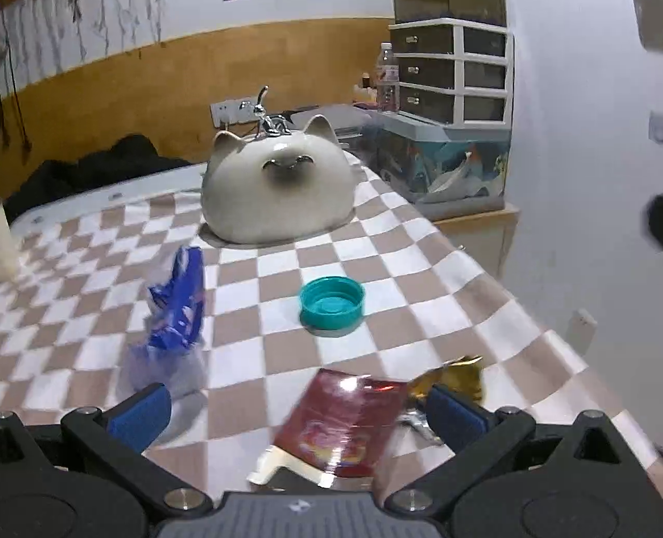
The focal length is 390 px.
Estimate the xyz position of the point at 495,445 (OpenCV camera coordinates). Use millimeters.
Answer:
(38, 38, 74)

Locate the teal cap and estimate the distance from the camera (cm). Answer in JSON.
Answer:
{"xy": [332, 304], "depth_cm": 30.3}

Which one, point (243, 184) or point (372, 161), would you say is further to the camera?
point (372, 161)

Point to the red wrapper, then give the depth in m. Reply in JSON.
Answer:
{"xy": [343, 427], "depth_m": 0.180}

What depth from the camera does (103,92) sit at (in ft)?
3.536

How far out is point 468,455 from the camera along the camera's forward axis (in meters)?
0.072

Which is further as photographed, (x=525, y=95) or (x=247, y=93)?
(x=247, y=93)

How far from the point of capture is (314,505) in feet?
0.188

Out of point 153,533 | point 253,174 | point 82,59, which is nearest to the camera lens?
point 153,533

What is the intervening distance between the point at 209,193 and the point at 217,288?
0.119 m

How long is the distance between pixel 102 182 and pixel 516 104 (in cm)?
117.8

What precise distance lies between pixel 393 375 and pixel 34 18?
1.568m

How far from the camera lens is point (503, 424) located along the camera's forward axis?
0.274 ft

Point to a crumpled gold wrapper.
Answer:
[452, 378]

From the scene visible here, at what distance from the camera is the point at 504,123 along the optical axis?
3.142 feet

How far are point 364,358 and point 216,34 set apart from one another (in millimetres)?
1301

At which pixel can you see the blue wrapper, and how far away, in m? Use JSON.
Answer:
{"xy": [178, 313], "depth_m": 0.211}

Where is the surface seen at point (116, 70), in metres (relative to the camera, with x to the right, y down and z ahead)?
(-0.723, -0.710, 1.060)

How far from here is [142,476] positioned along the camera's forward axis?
0.201 ft

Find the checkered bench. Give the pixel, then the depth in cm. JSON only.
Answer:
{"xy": [455, 292], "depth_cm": 31.0}

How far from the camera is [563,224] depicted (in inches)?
34.65

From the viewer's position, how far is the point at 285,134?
403 mm
